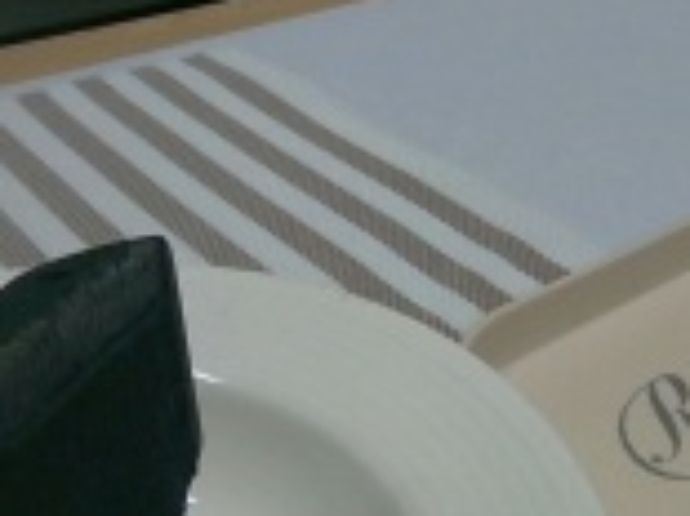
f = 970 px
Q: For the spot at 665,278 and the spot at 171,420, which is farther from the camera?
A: The spot at 665,278
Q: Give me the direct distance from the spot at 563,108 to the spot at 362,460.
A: About 240mm
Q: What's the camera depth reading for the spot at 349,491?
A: About 187mm
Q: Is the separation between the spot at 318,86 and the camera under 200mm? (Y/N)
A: N
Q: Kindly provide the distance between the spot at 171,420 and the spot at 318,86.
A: About 342mm
